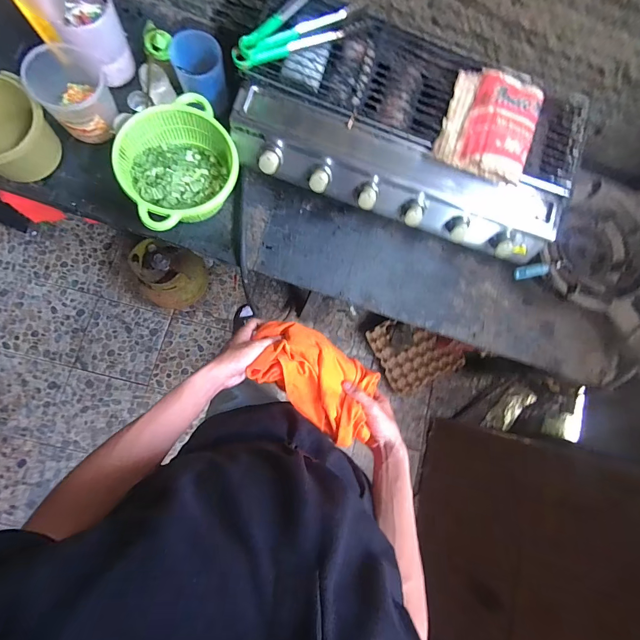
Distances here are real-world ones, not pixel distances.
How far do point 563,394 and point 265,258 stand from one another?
5.111ft

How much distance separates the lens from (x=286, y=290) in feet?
4.884

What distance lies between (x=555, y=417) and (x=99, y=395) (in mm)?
2051

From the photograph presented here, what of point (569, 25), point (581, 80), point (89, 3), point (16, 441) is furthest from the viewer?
point (16, 441)

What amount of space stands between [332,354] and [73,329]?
4.176 ft

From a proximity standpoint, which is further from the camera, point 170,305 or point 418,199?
point 170,305

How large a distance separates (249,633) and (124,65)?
1.085 metres

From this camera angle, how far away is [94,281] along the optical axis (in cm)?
139.2

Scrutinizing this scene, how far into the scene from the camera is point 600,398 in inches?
57.66

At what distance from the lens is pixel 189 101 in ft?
2.404

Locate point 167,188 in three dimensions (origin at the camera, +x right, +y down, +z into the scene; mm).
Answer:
(-337, -290, 740)

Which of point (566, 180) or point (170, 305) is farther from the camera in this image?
point (170, 305)

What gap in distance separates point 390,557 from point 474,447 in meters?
1.134

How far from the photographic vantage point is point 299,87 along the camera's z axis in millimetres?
730

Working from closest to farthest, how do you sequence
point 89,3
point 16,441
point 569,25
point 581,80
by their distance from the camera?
point 89,3
point 569,25
point 581,80
point 16,441

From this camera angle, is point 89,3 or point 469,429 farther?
point 469,429

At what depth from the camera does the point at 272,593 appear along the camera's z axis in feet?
0.674

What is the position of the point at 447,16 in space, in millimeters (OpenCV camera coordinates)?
(310, -741, 817)

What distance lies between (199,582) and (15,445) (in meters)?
1.548

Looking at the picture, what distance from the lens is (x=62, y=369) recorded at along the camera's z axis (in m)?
1.326

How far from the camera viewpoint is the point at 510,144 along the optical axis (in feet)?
2.420

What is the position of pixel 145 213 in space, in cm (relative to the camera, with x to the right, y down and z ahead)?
(-35.7, -21.7, 68.3)

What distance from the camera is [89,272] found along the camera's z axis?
1.397m
